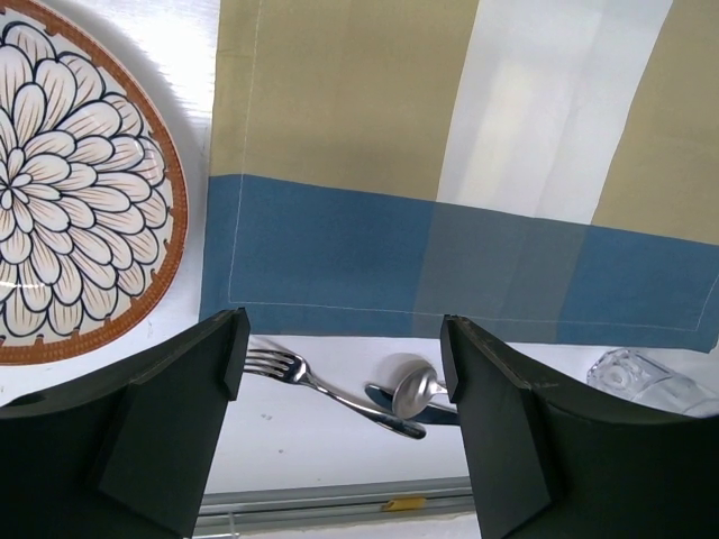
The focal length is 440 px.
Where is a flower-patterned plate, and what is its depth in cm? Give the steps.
Location: (66, 191)
Edges: (93, 40), (93, 348)
Span in pixels = 348 - 40 = 308 px
Actual span ≈ 17.2 cm
Depth = focal length × actual span / span in pixels = 440 × 17.2 / 308 = 24.6 cm
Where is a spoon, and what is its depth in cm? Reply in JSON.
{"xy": [413, 387], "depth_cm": 36.3}
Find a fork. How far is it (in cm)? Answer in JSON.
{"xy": [303, 376], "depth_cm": 35.2}
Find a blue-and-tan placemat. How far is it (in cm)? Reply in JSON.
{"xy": [449, 168], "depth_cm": 30.9}
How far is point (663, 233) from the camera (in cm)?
37.2
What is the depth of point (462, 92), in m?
0.29
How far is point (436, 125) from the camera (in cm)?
29.5
